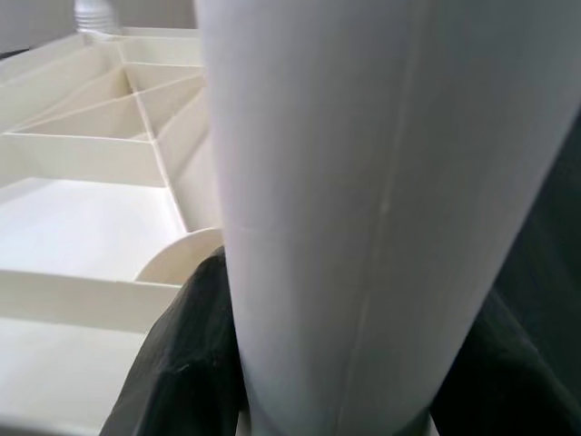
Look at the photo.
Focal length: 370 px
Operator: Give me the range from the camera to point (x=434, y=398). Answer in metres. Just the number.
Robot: 0.062
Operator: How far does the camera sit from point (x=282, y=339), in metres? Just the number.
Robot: 0.055
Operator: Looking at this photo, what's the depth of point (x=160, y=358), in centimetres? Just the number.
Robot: 5.6
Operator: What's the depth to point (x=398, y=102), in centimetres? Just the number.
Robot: 4.6
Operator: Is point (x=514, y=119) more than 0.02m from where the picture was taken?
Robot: Yes
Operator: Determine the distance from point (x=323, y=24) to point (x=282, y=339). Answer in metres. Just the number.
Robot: 0.043
